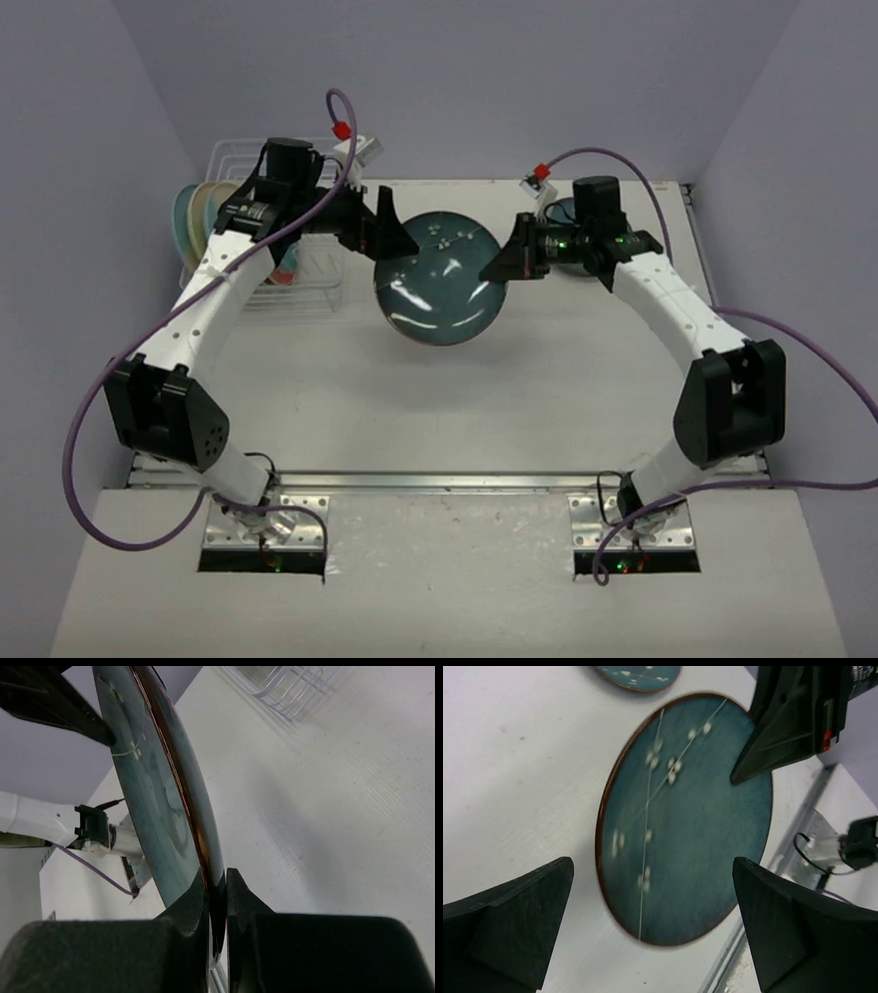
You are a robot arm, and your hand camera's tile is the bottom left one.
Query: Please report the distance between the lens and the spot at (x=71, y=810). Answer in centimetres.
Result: 48.1 centimetres.
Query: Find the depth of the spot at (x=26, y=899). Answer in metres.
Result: 1.526 metres.
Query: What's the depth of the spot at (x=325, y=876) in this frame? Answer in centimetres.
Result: 35.5 centimetres.
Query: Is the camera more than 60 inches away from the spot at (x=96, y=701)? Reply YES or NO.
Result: NO.
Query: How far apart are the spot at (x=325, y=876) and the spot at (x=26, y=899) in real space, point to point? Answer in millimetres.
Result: 1754 millimetres.
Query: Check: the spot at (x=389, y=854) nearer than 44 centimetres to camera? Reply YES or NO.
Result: YES.
